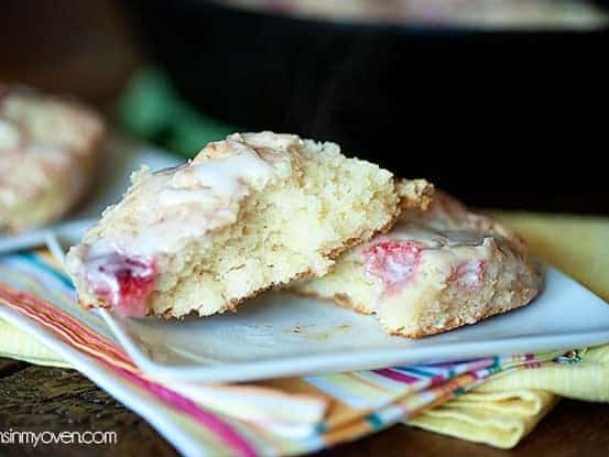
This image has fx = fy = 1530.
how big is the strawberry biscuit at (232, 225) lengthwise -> roughly 3.2 in
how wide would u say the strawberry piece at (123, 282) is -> roughly 0.6 in
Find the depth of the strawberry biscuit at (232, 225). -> roughly 13.3 in
